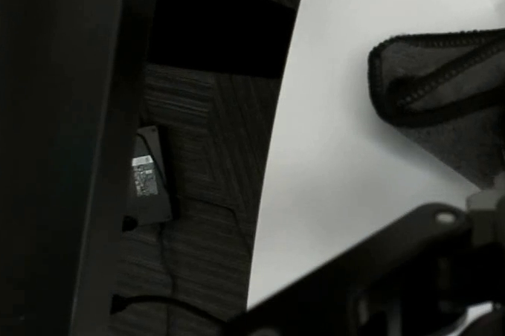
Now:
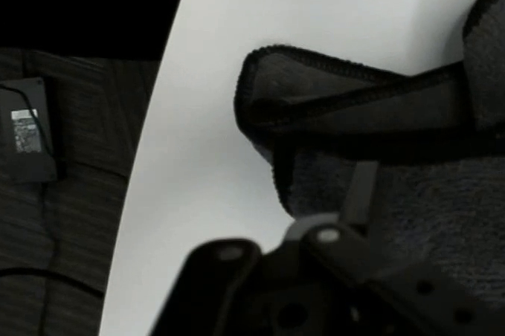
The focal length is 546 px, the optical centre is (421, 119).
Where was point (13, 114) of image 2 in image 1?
[133, 161]
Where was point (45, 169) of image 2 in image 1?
[162, 210]
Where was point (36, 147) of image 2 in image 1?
[154, 190]
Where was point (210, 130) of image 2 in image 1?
[339, 104]
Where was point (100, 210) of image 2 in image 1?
[211, 246]
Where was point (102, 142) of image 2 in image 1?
[210, 181]
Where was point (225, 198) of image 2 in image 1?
[357, 168]
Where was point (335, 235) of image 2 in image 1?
on the gripper
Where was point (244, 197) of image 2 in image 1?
[375, 166]
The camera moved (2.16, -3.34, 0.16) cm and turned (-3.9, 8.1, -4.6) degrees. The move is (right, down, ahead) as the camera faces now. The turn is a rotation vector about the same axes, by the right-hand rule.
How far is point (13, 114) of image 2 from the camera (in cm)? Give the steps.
In image 1: (133, 161)
Lens distortion: small
Without the rotation = (133, 161) rotated by (3.9, -8.1, 4.6) degrees = (25, 97)
Disparity in y = 97 - 114 = -17 px
Pixels from centre = 97 - 119 = -22 px
Depth = (focal length * move down - pixels from centre * move ahead) / disparity = (546 * (-3.34) - (-22) * 0.16) / (-17) = (-1823.64 - (-3.52)) / (-17) = -1820.12 / (-17) = 107.1 cm
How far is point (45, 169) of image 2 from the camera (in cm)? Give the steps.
In image 1: (162, 210)
Lens distortion: small
Without the rotation = (162, 210) rotated by (3.9, -8.1, 4.6) degrees = (57, 152)
Disparity in y = 152 - 169 = -17 px
Pixels from centre = 152 - 119 = 33 px
Depth = (focal length * move down - pixels from centre * move ahead) / disparity = (546 * (-3.34) - 33 * 0.16) / (-17) = (-1823.64 - 5.28) / (-17) = -1828.92 / (-17) = 107.6 cm
